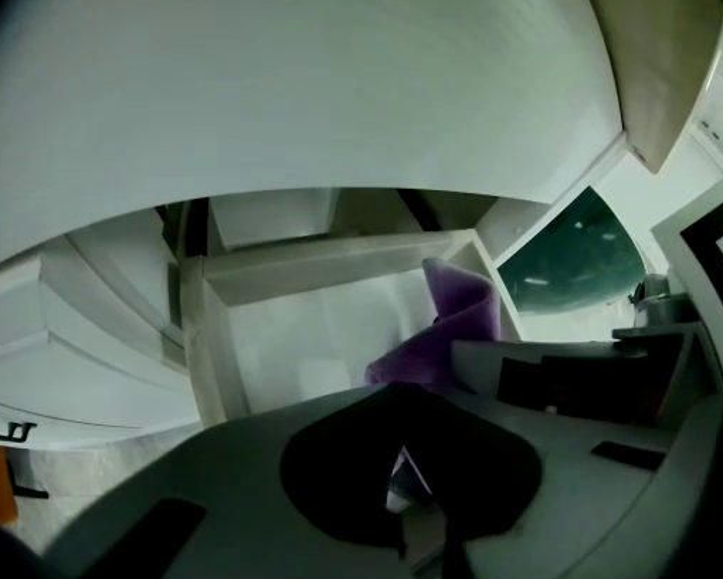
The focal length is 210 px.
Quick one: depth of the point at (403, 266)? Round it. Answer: Roughly 0.21 meters.
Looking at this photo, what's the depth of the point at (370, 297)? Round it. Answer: Roughly 0.20 meters.
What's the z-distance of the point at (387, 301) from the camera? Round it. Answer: Roughly 0.21 meters.
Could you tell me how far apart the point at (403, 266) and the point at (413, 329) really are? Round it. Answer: Roughly 0.06 meters.
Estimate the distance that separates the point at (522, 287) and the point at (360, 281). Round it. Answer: Roughly 0.88 meters.
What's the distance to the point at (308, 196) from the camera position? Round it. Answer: Roughly 0.56 meters.
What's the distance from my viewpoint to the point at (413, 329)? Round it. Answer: Roughly 0.20 meters.
